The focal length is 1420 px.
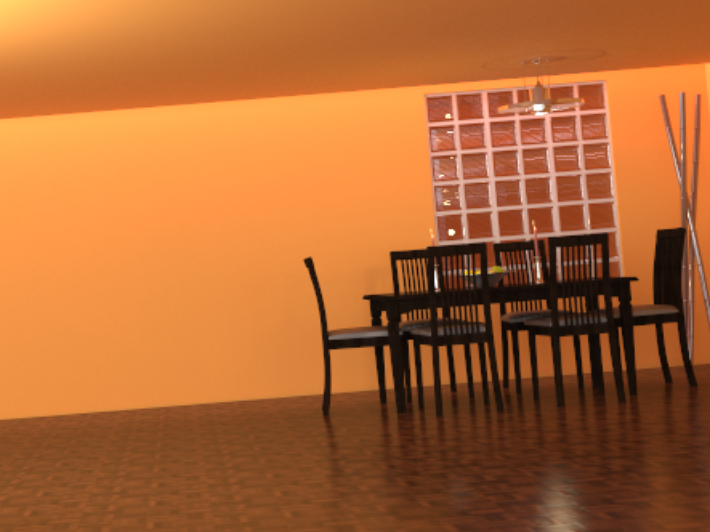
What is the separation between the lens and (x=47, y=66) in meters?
6.08

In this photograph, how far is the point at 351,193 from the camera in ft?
27.7

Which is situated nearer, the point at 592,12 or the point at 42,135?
the point at 592,12

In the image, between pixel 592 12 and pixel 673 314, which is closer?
pixel 592 12

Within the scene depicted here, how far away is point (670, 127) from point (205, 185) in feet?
8.82

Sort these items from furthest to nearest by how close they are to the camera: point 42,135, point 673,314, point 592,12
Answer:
point 42,135 → point 673,314 → point 592,12

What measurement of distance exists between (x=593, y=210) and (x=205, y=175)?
2300mm

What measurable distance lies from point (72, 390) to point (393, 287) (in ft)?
6.47

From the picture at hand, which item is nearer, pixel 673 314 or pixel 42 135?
pixel 673 314

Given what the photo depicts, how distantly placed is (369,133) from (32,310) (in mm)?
2241

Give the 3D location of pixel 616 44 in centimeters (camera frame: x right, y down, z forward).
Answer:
(126, -108, 712)

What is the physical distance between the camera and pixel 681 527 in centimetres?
381

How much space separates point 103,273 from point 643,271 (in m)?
3.18

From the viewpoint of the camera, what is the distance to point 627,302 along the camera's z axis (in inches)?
283

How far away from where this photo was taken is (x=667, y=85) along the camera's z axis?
868 centimetres

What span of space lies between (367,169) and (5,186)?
2.14 m

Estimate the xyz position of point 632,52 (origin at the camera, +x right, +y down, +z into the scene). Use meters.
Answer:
(1.40, -1.10, 7.48)

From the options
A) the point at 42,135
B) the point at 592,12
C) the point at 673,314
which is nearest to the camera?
the point at 592,12

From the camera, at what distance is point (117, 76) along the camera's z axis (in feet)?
21.6

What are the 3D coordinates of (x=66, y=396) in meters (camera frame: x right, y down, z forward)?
(-1.69, 0.77, 8.22)

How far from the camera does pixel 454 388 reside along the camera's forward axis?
314 inches

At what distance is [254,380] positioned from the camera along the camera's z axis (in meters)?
8.36

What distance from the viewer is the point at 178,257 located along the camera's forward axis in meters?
8.31
